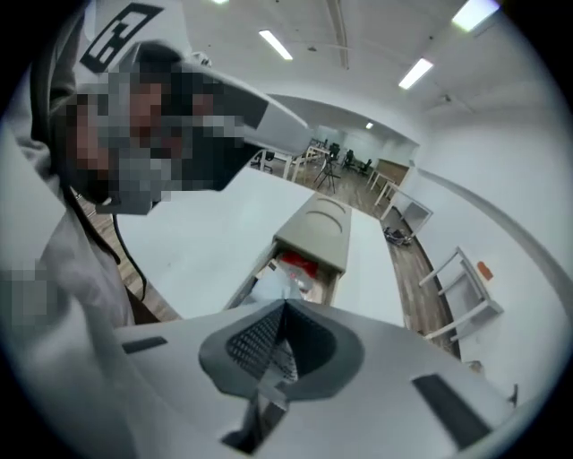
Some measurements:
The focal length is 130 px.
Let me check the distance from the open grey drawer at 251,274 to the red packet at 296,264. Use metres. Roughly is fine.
0.08
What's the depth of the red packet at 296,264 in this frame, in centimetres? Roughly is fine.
21
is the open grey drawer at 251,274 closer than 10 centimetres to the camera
no
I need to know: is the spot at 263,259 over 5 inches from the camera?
yes
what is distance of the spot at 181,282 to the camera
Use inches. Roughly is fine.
7
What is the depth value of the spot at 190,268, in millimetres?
190
